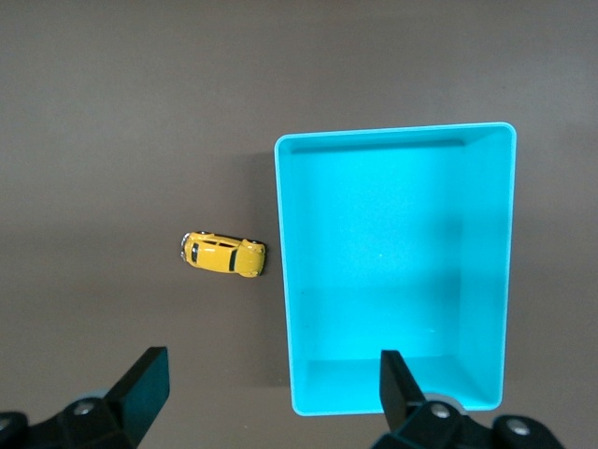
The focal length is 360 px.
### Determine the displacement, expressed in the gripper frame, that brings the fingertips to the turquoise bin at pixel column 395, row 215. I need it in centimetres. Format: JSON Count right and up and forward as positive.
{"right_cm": 13.8, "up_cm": 3.7, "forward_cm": 31.6}

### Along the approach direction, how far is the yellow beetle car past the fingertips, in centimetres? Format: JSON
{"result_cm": 29.6}

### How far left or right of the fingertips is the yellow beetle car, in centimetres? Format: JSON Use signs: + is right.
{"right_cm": -9.9}

